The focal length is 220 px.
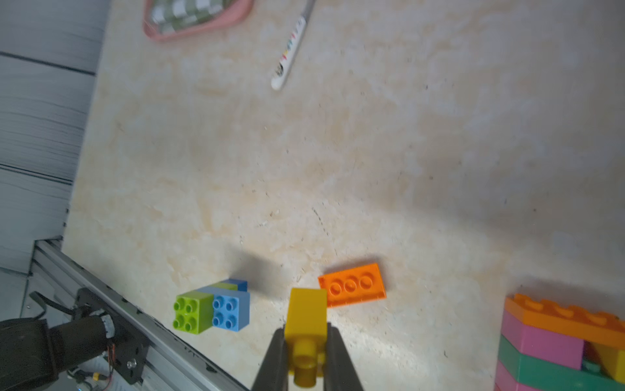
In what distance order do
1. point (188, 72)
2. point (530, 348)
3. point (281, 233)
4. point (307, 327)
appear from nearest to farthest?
point (307, 327)
point (530, 348)
point (281, 233)
point (188, 72)

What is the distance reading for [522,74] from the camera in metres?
0.19

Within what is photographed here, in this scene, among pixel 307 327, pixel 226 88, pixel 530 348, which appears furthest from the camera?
pixel 226 88

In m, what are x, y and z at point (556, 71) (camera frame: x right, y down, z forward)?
(0.203, -0.104, 0.180)

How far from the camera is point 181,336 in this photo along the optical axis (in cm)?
31.8

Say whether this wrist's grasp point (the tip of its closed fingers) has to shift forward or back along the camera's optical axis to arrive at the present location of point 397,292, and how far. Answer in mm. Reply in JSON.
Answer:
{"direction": "forward", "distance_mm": 120}

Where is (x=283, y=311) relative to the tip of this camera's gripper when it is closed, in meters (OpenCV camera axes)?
(-0.029, 0.064, 0.165)

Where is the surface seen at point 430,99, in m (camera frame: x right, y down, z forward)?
(0.119, -0.098, 0.213)

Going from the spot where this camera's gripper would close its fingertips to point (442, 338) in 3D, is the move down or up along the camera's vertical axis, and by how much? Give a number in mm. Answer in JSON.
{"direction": "down", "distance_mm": 60}

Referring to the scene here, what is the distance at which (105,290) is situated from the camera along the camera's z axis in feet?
1.27

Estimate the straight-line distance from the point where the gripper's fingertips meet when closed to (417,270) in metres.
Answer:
0.15

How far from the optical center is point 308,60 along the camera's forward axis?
26.5 centimetres

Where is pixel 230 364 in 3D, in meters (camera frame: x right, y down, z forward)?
(-0.101, 0.189, 0.284)

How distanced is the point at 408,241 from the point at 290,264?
0.13 metres

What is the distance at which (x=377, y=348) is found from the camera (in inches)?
8.62

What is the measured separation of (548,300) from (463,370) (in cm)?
8.7

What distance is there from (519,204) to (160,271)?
0.45 m

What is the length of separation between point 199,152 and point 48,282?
0.46m

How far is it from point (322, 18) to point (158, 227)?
1.183 ft

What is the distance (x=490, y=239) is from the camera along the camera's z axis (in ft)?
0.62

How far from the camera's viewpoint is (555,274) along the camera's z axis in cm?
17.3

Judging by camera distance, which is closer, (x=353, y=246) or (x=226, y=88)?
(x=353, y=246)

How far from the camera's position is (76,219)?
0.44m

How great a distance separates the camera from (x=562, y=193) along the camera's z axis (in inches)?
6.87

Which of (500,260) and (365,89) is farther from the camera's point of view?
(365,89)

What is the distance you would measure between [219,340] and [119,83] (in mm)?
463

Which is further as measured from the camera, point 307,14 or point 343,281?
point 307,14
